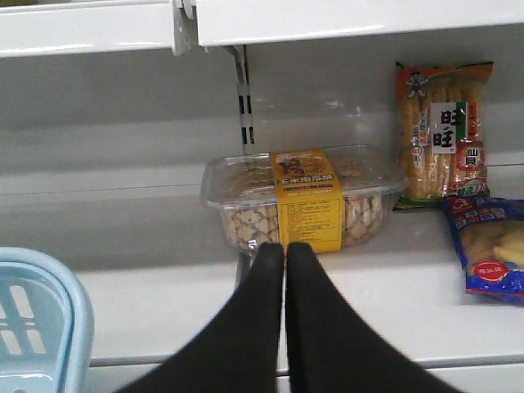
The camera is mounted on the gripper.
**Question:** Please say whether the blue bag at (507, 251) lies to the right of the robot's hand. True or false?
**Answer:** true

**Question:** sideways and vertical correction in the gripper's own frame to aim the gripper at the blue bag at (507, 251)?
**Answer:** You'd move 22.1 centimeters to the right and 16.6 centimeters down.

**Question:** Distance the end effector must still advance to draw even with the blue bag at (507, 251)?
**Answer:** Still 27.7 centimeters.

